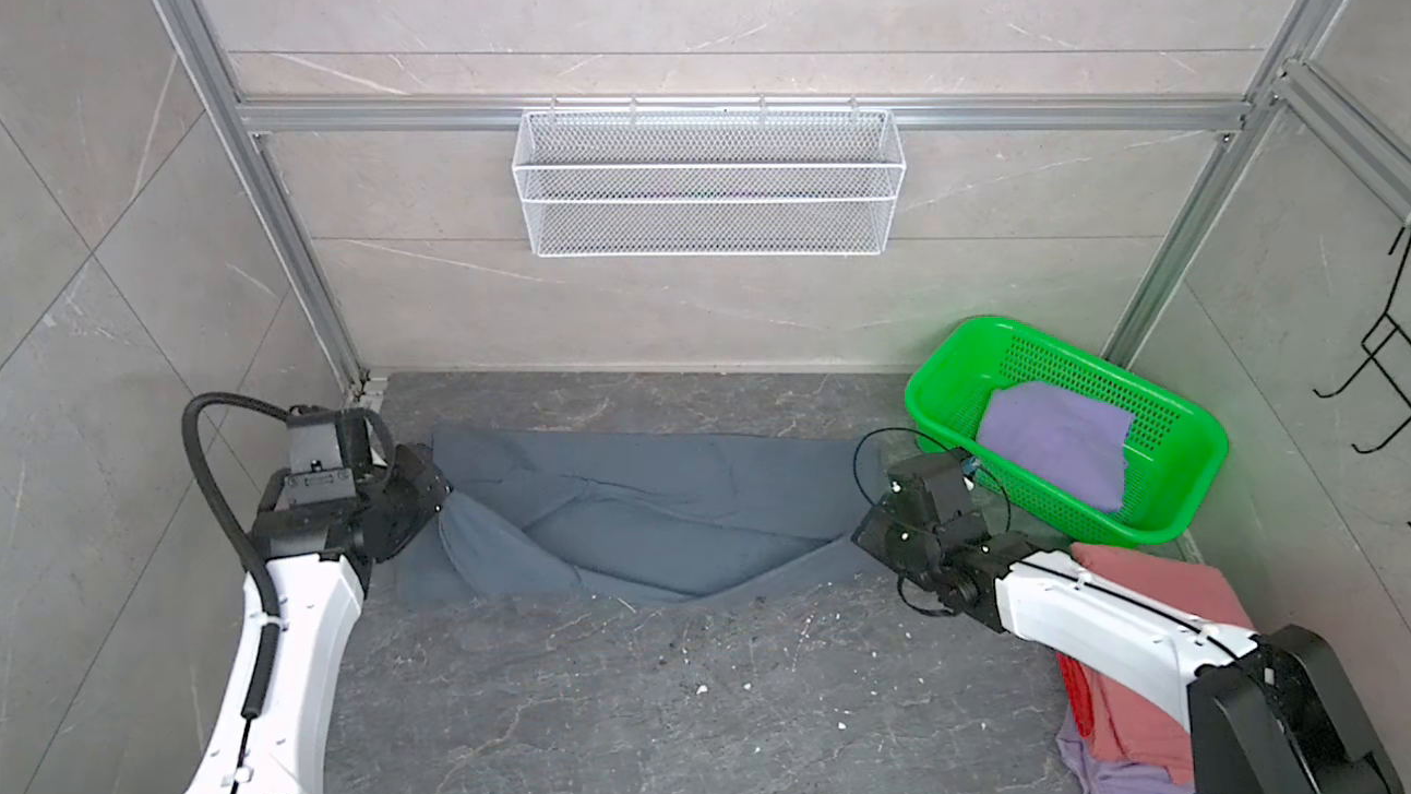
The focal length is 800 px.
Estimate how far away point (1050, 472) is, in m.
1.073
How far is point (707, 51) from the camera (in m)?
0.889
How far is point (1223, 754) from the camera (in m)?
0.459
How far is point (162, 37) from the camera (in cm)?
83.8
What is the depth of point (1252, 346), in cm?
97.5
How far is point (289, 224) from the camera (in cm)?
103.5
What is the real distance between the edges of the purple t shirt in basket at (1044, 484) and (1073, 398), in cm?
15.3
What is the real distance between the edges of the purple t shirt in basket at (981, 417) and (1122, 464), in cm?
19.2
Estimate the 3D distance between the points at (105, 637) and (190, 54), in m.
0.612
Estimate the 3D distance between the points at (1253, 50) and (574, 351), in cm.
93.8
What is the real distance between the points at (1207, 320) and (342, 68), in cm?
112.8
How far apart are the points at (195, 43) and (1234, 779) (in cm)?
111.8
